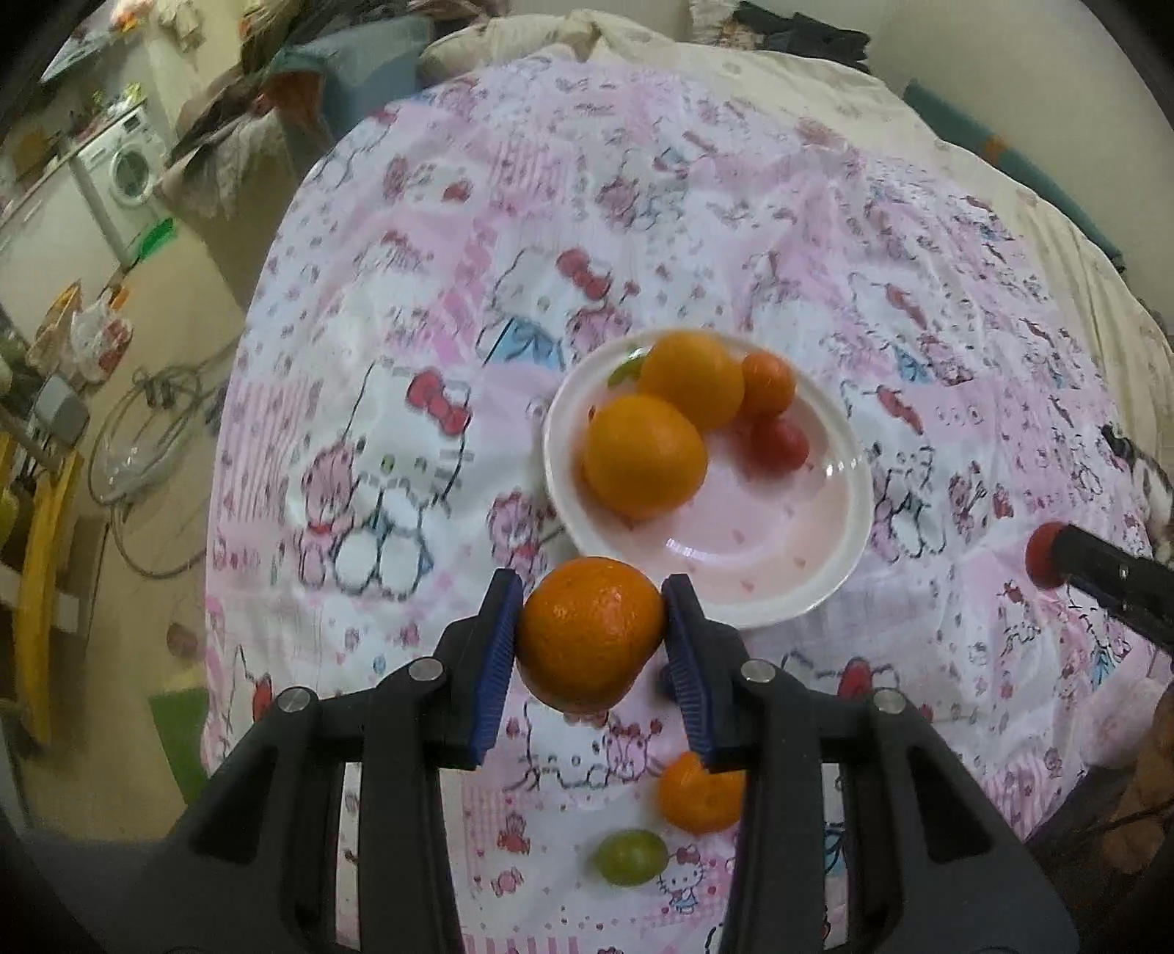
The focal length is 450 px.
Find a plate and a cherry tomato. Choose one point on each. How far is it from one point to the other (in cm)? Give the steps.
Plate: at (770, 587), depth ≈ 21.9 cm
Cherry tomato: at (778, 443), depth ≈ 25.3 cm
Offset in the image plane ≈ 7.9 cm
Depth offset = 25.3 - 21.9 = 3.4 cm
Total distance = √(offset in the image plane² + depth offset²) = √(7.9² + 3.4²) = 8.6 cm
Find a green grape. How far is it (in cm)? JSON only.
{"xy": [630, 854], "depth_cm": 14.1}
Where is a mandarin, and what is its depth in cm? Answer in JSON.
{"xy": [590, 634], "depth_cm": 9.8}
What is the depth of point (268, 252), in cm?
25.9
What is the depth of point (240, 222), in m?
0.48
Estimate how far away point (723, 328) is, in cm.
30.5
